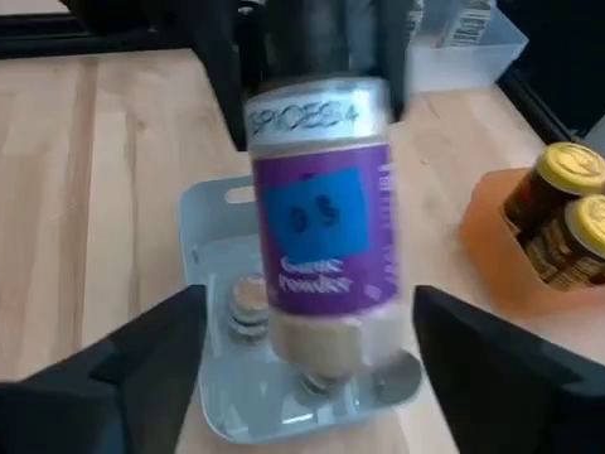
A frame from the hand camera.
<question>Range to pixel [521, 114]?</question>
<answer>553 millimetres.</answer>
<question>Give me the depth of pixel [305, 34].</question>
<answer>117 millimetres.</answer>
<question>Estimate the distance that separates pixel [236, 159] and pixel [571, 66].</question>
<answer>1622 millimetres.</answer>
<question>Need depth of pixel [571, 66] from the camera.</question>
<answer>1566 millimetres.</answer>
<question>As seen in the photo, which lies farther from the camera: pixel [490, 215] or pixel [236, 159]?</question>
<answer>Pixel [236, 159].</answer>
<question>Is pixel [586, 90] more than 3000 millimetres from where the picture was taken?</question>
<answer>No.</answer>
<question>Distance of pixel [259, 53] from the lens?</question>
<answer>129 millimetres.</answer>
